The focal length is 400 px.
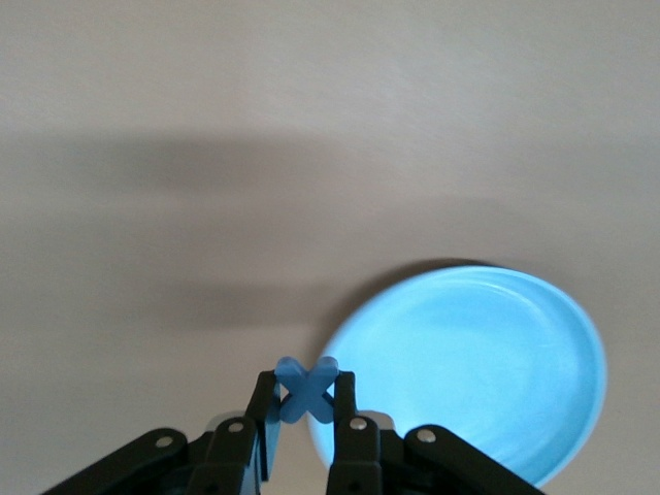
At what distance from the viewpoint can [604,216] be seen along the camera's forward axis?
0.855ft

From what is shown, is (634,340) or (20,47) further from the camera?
(634,340)

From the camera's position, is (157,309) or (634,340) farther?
(634,340)

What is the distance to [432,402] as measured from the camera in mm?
287

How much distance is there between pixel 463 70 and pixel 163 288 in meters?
0.23

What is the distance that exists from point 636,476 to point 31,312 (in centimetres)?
47.1

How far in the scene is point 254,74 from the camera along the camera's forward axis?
222 millimetres

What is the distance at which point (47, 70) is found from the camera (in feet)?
0.70

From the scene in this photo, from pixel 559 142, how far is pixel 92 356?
33.1cm

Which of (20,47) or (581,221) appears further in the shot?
(581,221)

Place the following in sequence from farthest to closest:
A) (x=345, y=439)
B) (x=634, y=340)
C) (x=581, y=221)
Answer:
(x=634, y=340), (x=581, y=221), (x=345, y=439)

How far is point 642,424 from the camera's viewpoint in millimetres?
311

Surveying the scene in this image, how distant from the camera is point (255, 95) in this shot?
22.6 cm

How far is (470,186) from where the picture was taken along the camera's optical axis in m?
0.25

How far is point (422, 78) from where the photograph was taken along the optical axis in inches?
9.02

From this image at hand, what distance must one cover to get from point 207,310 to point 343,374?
0.452ft

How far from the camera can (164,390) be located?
27.4cm

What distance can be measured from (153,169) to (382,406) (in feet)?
0.72

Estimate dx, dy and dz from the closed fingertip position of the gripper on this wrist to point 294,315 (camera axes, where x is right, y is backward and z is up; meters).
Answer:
(-0.014, -0.101, 0.016)

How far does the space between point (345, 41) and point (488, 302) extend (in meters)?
0.18

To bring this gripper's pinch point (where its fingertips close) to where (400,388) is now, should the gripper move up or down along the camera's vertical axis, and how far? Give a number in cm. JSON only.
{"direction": "down", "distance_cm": 3.9}

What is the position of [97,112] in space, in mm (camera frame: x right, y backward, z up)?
(-132, -222, 77)

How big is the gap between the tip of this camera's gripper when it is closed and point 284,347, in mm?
109

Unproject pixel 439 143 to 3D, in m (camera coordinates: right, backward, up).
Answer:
(0.065, -0.240, 0.063)

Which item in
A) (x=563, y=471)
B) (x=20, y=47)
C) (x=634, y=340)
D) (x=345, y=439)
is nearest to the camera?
(x=345, y=439)

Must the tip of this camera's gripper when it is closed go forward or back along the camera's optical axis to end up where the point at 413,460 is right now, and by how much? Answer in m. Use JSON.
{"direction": "back", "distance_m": 0.059}

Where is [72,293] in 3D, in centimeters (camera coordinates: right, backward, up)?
(-16.5, -25.1, -2.8)
